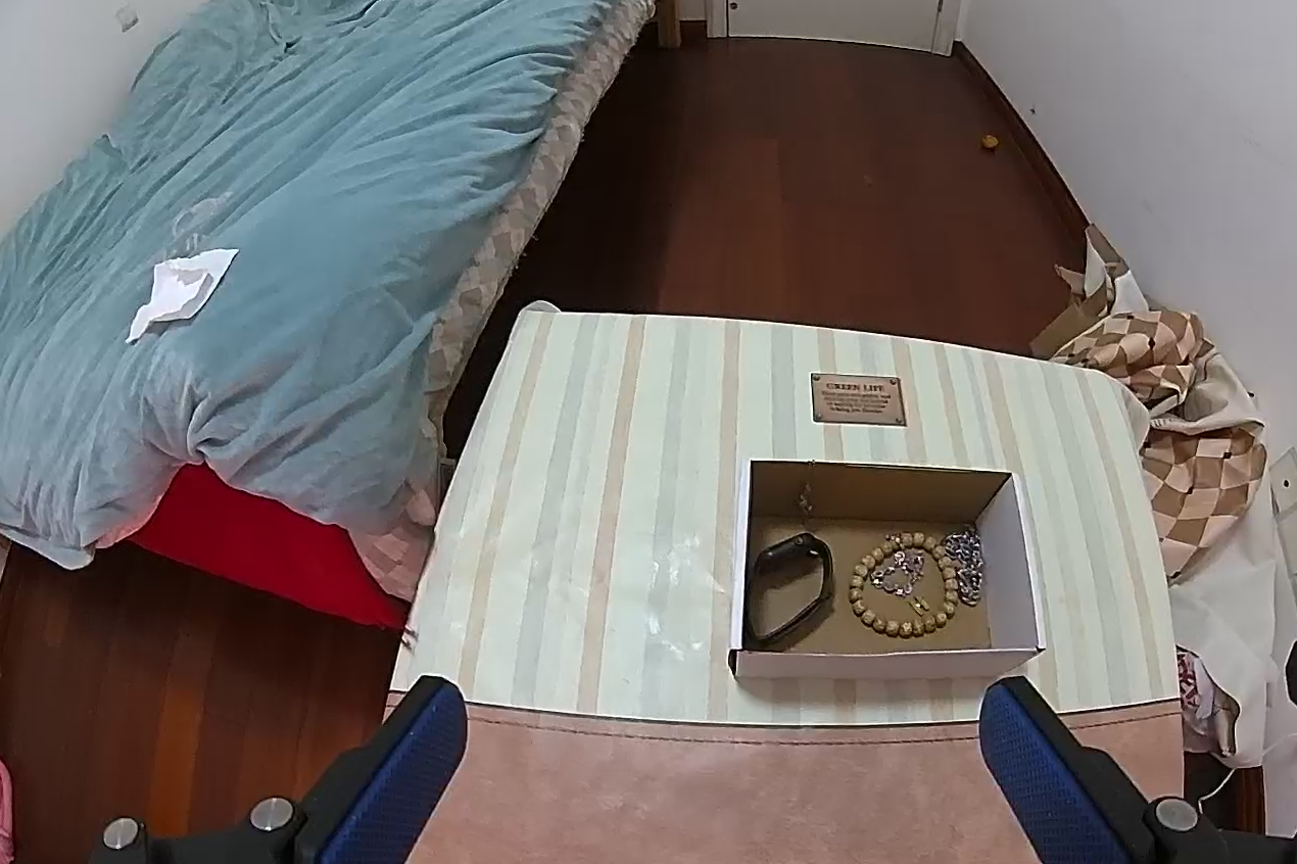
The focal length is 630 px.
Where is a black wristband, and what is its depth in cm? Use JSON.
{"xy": [791, 588], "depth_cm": 41.3}
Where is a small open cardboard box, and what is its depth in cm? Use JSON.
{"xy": [1018, 561], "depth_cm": 35.6}
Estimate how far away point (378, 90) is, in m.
0.58
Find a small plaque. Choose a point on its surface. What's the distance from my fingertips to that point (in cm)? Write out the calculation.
Where the fingertips would meet: at (718, 661), depth ≈ 13.1 cm
Small plaque: at (858, 400), depth ≈ 49.0 cm
Forward = object depth - fingertip depth = 49.0 - 13.1 = 35.9 cm
Right of the fingertips ≈ 11.1 cm
Down from the fingertips ≈ -11.3 cm
Distance = sqrt(forward^2 + right^2 + down^2) = sqrt(35.9^2 + 11.1^2 + (-11.3)^2) = 39.2 cm
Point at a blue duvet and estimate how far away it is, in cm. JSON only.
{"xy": [255, 212], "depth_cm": 40.1}
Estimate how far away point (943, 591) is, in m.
0.41
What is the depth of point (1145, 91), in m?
0.86
